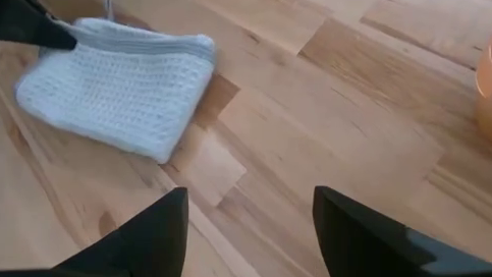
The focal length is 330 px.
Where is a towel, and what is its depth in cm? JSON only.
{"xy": [113, 91], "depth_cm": 28.5}
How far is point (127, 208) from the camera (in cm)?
26.0
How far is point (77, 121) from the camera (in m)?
0.28
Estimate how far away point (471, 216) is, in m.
0.17
